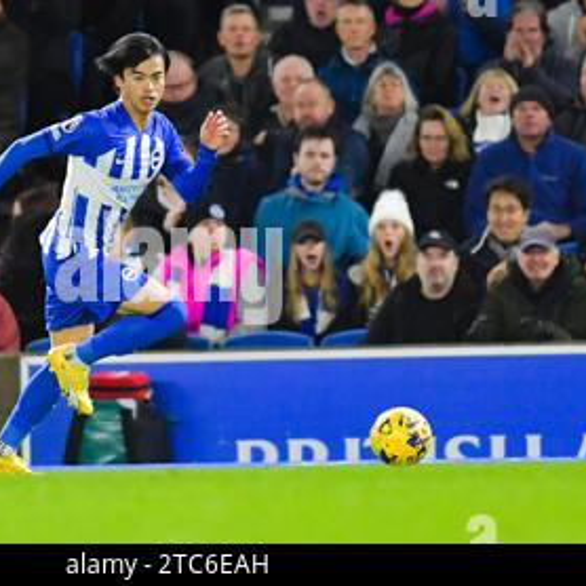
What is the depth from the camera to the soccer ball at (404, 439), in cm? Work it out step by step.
Edge pixels: (368, 436), (433, 436)
Real size parallel to the image plane ~ 32.2 cm
Apparent size = 433 - 368 = 65 px
Focal length ~ 2790 px
Distance from the camera = focal length * real size / apparent size = 2790 * 32.2 / 65 = 1382.1 cm
